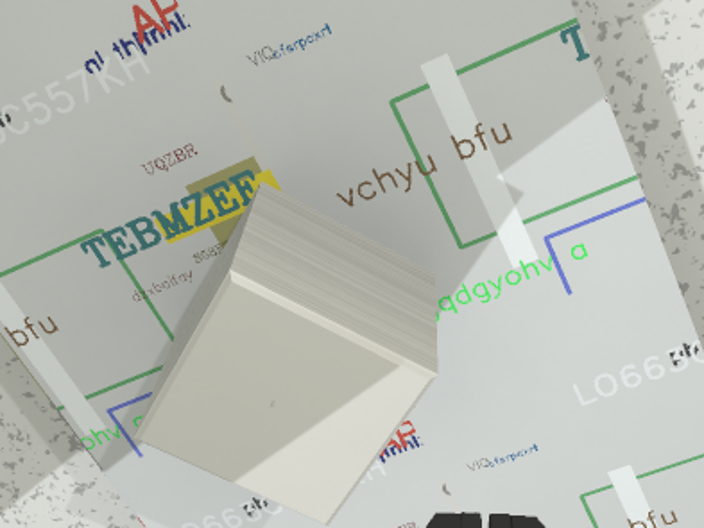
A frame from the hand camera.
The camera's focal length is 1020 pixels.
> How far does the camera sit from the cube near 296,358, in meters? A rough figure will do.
0.16
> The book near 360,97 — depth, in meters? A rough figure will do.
0.18
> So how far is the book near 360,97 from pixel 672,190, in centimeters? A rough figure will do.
7
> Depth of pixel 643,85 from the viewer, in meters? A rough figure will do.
0.20
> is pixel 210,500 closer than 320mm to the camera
yes
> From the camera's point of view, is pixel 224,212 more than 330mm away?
no
